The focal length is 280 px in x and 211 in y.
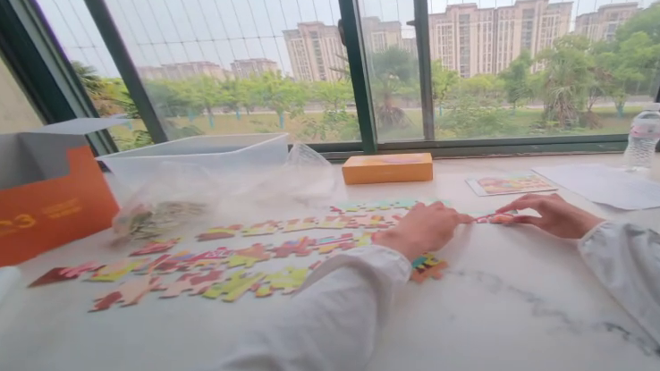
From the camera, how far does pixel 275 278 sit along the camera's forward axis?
425 millimetres

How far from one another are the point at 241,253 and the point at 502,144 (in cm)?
80.7

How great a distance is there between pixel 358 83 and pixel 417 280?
0.701 m

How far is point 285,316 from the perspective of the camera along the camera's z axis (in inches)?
11.06

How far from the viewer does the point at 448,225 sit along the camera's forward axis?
0.376 meters

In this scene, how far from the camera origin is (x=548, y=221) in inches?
13.68

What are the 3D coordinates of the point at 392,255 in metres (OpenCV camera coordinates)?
(0.068, 0.101, 0.315)

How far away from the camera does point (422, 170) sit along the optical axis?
0.665 m

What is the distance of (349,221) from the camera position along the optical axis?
542 mm

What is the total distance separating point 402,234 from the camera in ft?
1.149

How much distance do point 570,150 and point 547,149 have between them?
8.2cm

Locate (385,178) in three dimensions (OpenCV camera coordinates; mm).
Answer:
(132, -21, 687)

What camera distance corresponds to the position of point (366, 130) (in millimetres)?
864

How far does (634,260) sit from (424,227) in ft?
0.786

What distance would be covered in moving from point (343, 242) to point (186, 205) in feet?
1.162

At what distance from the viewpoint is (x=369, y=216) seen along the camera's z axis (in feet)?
1.790

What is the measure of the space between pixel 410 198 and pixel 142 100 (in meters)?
1.014

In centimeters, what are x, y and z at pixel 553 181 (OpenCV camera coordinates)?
(50.5, -0.2, 54.0)
